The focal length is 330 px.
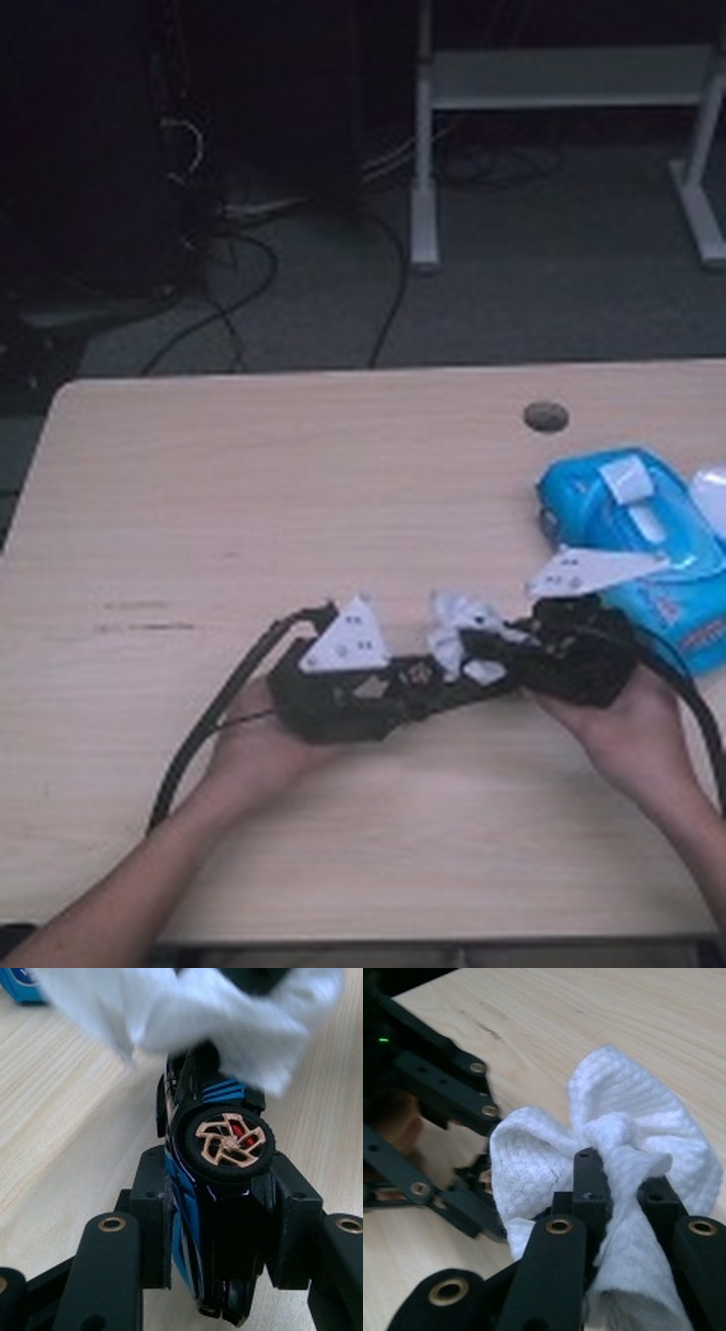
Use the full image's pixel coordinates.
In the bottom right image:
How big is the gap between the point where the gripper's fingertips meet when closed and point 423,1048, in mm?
104

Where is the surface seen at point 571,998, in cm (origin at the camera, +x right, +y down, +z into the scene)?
(2.9, -16.1, 34.9)

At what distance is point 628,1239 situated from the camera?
0.068m

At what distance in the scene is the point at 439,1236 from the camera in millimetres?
199

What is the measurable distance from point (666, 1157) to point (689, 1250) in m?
0.033

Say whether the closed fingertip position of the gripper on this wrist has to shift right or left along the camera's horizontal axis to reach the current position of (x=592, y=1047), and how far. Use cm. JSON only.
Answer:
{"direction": "right", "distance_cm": 2.2}

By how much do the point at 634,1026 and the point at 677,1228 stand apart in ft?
0.880

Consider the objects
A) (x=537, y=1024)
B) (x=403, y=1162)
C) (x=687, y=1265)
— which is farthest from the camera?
(x=537, y=1024)

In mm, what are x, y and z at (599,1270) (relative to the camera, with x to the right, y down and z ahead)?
(12, 25, 67)

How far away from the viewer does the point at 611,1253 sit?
0.221ft

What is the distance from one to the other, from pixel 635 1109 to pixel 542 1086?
0.172m

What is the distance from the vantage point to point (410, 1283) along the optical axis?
18.5cm

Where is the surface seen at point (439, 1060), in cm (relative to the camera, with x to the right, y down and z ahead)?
(-4.9, -4.2, 16.1)

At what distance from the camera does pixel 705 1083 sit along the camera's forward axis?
0.754ft

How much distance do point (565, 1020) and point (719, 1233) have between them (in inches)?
11.80

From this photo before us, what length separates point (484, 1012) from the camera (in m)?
0.369

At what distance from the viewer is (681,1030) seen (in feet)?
0.904

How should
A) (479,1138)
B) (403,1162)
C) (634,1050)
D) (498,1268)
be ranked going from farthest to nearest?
(634,1050) > (479,1138) > (498,1268) > (403,1162)

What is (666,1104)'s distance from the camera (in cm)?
10.0

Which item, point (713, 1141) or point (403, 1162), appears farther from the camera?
point (713, 1141)

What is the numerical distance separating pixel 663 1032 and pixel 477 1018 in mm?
198

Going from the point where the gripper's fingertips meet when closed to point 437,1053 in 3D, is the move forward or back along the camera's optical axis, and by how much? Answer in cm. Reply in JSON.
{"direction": "forward", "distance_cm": 4.7}

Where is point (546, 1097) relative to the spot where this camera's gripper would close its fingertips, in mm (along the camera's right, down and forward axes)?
(-18, -47, 145)

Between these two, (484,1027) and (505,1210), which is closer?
(505,1210)

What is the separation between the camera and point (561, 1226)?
7.0 cm

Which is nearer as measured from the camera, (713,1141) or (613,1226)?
(613,1226)

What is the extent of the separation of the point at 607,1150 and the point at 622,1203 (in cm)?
1.9
